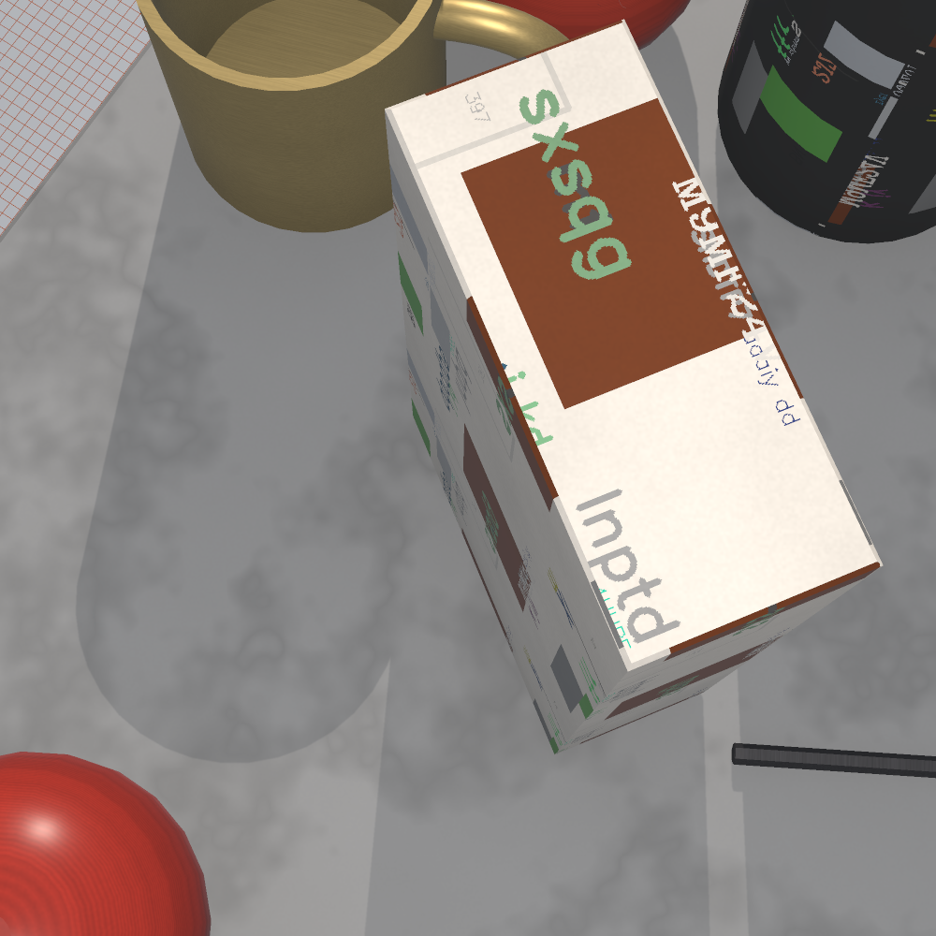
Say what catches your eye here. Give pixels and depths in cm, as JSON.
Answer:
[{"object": "mug", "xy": [317, 121], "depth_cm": 37.1}]

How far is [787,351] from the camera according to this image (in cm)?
42.7

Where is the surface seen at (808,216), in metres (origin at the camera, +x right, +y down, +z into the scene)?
(0.085, -0.063, 0.420)

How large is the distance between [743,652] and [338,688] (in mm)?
130

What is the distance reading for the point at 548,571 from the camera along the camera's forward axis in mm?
275

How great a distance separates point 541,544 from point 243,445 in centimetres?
16.6

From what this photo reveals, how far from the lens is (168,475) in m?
0.419

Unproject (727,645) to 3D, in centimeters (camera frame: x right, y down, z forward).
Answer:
(4.1, 2.8, 26.6)

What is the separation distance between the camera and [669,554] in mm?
235

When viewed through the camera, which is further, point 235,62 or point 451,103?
point 235,62

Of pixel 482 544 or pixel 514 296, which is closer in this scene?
pixel 514 296

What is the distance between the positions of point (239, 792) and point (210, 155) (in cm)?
15.4

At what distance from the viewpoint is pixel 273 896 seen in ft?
1.297

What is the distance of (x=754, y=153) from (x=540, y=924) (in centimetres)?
19.3

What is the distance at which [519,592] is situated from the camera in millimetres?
335

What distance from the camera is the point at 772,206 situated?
1.401 ft

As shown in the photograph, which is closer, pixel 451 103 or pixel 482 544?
pixel 451 103

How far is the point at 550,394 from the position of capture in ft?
0.788
